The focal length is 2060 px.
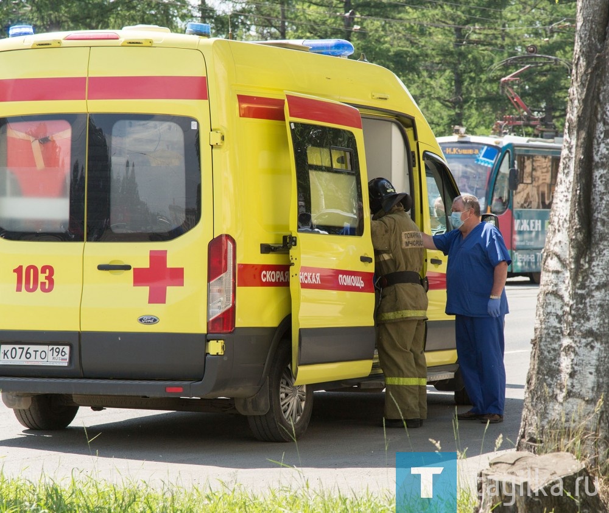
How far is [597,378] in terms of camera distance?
365 inches

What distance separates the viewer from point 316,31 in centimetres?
7262

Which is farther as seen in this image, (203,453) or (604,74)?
(203,453)

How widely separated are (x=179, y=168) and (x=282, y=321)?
4.28ft

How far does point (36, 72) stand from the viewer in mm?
13523

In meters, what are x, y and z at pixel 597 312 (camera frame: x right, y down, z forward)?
(1.33, 0.25, 9.32)

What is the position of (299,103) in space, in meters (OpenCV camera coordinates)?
(-0.03, -1.01, 13.62)

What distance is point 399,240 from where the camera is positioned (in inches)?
612

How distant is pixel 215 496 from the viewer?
10000 mm

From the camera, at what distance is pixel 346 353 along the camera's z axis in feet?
47.0

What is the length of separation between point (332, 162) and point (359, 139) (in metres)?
0.57

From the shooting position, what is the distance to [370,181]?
16219 millimetres

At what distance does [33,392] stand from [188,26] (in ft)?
8.75

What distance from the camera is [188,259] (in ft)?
42.0

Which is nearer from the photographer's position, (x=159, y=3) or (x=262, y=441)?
(x=262, y=441)

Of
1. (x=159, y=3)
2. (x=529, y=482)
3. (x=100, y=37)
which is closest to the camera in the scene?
(x=529, y=482)

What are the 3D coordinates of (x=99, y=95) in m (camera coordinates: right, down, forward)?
(-1.32, -1.04, 13.26)

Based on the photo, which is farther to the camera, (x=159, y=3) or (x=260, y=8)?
(x=260, y=8)

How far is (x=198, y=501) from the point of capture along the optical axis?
987 cm

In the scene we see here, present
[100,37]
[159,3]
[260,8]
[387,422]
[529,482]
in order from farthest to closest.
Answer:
[260,8] → [159,3] → [387,422] → [100,37] → [529,482]

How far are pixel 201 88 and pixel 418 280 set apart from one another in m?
3.51

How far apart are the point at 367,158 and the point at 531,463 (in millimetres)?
8828

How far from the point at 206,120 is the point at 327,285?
5.39 ft
